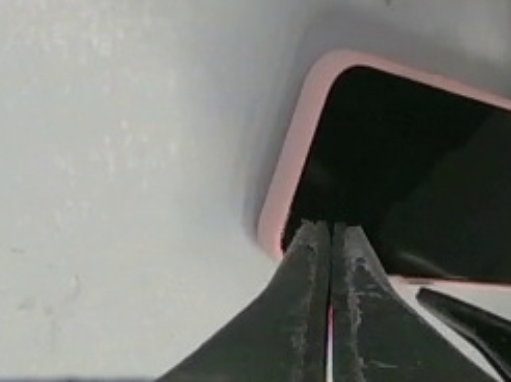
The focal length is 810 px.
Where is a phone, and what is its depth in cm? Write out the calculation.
Pixel: (462, 181)
Opposite edges: (401, 274), (459, 84)
Size in pixels = sqrt((459 - 401)**2 + (274 - 84)**2) = 199 px
True size ~ 7.2 cm
Depth = focal length * true size / size in pixels = 810 * 7.2 / 199 = 29.3 cm
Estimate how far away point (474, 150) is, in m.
0.29
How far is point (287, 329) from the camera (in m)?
0.09
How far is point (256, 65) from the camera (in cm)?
24.8
